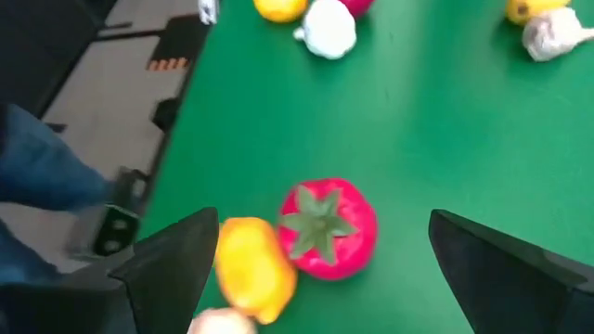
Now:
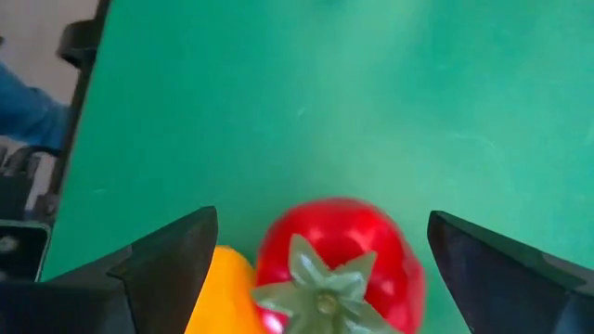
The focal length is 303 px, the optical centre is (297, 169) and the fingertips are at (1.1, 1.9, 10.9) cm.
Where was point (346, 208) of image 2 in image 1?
[329, 180]
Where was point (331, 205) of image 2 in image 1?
[321, 180]
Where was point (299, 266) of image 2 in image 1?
[300, 201]
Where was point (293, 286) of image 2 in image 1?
[297, 215]
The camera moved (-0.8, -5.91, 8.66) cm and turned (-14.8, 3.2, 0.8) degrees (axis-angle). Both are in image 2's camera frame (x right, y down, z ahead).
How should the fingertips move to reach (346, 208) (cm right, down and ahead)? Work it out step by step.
Same point in image 1: (329, 180)
Lens distortion: small
Without the rotation = (329, 180) rotated by (14.8, -3.2, -0.8) degrees = (312, 100)
Parallax in y = 100 − 208 = -108 px
Pixels from centre = 100 − 169 = -69 px
Depth = (focal length × move down − pixels from centre × move ahead) / parallax = (303 × (-5.91) − (-69) × 8.66) / (-108) = (-1790.73 − (-597.54)) / (-108) = -1193.19 / (-108) = 11.0 cm
Right of the camera = (x − centre x) × depth / focal length = (346 − 297) × 11.0 / 303 = 1.8 cm
Down from the camera = (y − centre y) × depth / focal length = (208 − 169) × 11.0 / 303 = 1.4 cm
Offset = (right, down, depth) − fingertips = (1.8, 1.4, 11.0) − (1.1, 1.9, 10.9) = (0.7, -0.5, 0.1) cm
Is that point where the fingertips would close? yes
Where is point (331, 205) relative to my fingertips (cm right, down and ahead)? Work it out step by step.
Same point in image 1: (321, 180)
Lens distortion: small
Without the rotation = (321, 180) rotated by (14.8, -3.2, -0.8) degrees = (304, 100)
Parallax in y = 100 − 205 = -105 px
Pixels from centre = 100 − 169 = -69 px
Depth = (focal length × move down − pixels from centre × move ahead) / parallax = (303 × (-5.91) − (-69) × 8.66) / (-105) = (-1790.73 − (-597.54)) / (-105) = -1193.19 / (-105) = 11.4 cm
Right of the camera = (x − centre x) × depth / focal length = (331 − 297) × 11.4 / 303 = 1.3 cm
Down from the camera = (y − centre y) × depth / focal length = (205 − 169) × 11.4 / 303 = 1.4 cm
Offset = (right, down, depth) − fingertips = (1.3, 1.4, 11.4) − (1.1, 1.9, 10.9) = (0.2, -0.5, 0.5) cm
Is that point where the fingertips would close? maybe
